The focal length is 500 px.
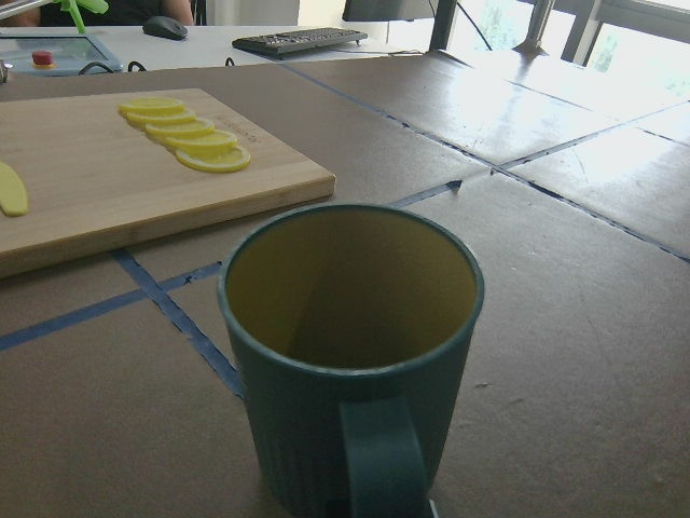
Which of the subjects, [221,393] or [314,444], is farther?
[221,393]

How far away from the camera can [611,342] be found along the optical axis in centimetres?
32.2

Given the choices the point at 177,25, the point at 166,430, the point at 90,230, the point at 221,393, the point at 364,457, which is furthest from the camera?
the point at 177,25

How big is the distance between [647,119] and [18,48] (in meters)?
1.108

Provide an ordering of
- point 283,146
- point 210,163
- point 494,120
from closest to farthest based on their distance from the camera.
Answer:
point 210,163 < point 283,146 < point 494,120

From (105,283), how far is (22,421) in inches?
3.84

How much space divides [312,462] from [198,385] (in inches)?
3.94

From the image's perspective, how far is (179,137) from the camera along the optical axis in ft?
1.398

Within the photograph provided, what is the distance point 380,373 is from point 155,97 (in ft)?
1.522

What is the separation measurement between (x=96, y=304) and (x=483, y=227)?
30.3 cm

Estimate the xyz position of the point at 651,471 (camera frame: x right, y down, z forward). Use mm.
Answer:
(148, 101, 242)

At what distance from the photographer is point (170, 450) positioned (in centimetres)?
21.0

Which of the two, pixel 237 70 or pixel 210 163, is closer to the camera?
pixel 210 163

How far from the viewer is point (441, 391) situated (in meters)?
0.156

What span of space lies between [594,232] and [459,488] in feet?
1.053

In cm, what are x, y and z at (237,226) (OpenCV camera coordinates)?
(-7.9, -2.6, 36.6)

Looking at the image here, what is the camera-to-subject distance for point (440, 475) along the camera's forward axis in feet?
0.726

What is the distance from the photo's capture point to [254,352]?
14.3cm

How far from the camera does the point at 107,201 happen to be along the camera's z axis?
33.5 cm

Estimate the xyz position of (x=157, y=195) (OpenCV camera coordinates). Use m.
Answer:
(-0.131, -0.046, 0.351)

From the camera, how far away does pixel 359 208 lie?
19.2 cm

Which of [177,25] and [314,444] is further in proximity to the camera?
[177,25]

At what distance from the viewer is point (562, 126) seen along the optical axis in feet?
2.423
